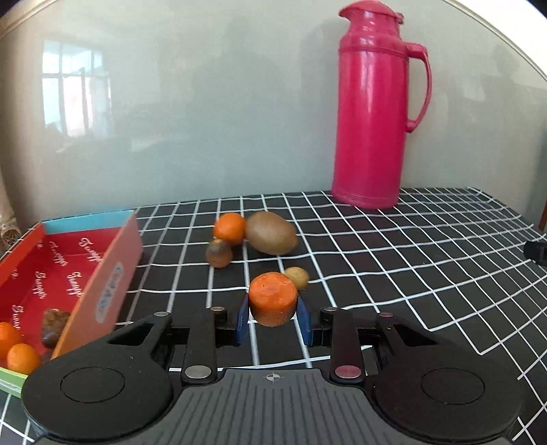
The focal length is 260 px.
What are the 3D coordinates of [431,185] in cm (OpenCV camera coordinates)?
(41.2, -13.3, 55.9)

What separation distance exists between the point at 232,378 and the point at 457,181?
75.4 centimetres

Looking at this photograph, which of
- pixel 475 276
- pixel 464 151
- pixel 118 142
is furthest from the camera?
pixel 464 151

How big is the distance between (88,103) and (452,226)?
727 mm

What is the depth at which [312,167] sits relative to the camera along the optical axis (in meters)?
0.502

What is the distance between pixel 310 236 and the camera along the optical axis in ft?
1.128

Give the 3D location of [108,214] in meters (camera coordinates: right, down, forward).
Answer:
(-0.210, -0.028, 0.277)

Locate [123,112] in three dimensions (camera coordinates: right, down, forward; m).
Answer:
(-0.286, -0.239, 0.388)

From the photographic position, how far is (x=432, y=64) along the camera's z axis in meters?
0.408

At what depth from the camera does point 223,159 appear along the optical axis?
1.538ft

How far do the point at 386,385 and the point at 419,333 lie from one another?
0.113 ft

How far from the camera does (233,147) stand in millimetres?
462

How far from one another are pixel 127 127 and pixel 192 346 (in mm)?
485

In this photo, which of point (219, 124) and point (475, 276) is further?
point (219, 124)

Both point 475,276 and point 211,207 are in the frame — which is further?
point 211,207

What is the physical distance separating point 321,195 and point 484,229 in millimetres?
335

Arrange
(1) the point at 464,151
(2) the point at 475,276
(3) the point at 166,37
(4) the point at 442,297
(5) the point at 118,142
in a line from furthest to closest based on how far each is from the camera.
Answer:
(1) the point at 464,151 > (5) the point at 118,142 > (3) the point at 166,37 > (2) the point at 475,276 > (4) the point at 442,297

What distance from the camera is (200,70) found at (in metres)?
0.380

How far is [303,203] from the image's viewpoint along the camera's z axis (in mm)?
441

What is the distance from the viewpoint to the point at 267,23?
0.351 metres

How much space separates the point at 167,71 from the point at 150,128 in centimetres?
11.5

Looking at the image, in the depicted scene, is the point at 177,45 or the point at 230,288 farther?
the point at 177,45

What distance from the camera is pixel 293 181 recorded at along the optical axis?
510 mm
